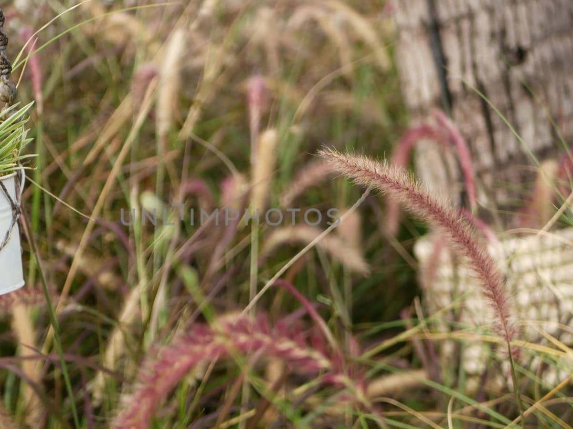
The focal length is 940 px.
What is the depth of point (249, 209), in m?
1.201
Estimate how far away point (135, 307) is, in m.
1.165
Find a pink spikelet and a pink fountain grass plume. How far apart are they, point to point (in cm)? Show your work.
Pink spikelet: pixel (213, 350), depth ≈ 87.4 cm
Pink fountain grass plume: pixel (438, 220), depth ≈ 80.5 cm
Offset across the image ≈ 22.9 cm
Depth offset = 87.4 - 80.5 = 6.9 cm
Total distance = sqrt(offset across the image^2 + depth offset^2) = sqrt(22.9^2 + 6.9^2) = 23.9 cm
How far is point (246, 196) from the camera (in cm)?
117.3
